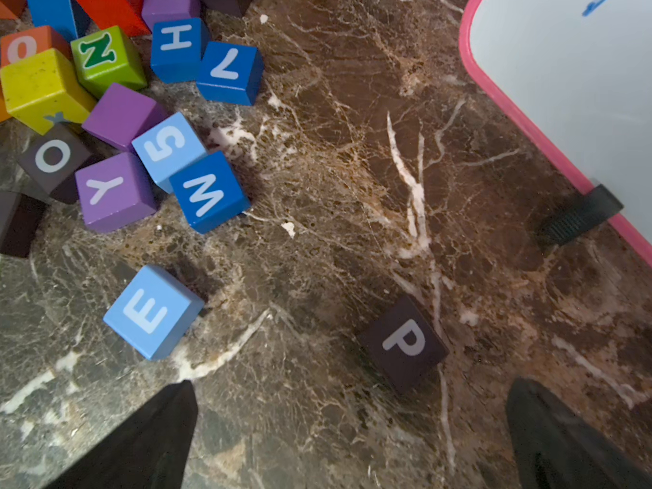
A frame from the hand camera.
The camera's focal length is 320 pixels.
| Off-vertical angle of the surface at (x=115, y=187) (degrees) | 89 |
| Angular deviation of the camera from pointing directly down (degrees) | 13 |
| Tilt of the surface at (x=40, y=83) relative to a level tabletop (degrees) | 0 |
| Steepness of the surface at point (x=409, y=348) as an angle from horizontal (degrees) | 1 |
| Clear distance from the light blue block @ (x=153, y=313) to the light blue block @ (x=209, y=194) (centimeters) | 2.2 |
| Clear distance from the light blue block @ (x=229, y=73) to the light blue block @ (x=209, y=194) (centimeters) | 3.6 |
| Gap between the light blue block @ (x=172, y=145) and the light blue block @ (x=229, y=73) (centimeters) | 1.8 |
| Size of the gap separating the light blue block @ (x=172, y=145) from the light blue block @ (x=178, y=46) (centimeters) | 3.1 |
